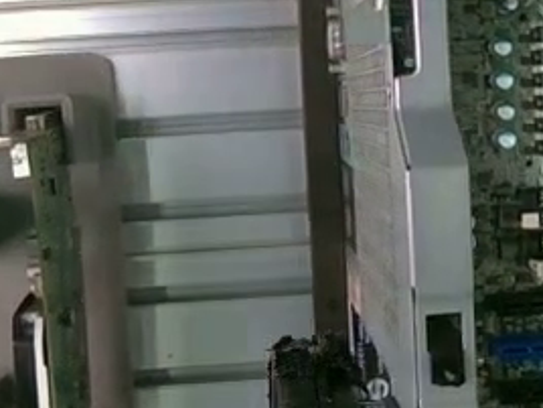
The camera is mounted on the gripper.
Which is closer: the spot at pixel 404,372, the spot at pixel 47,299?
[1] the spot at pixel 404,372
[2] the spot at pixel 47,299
[1] the spot at pixel 404,372

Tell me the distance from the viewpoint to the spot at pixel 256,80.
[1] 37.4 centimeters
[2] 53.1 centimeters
[1] 37.4 centimeters

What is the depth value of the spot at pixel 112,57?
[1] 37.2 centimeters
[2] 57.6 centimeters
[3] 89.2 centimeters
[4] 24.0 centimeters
[1] 37.2 centimeters

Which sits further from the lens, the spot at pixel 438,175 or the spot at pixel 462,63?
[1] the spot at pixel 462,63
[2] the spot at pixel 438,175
[1] the spot at pixel 462,63

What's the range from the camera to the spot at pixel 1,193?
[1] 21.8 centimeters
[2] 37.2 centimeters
[2] 37.2 centimeters

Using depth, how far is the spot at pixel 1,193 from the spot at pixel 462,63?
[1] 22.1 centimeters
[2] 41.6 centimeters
[1] 22.1 centimeters

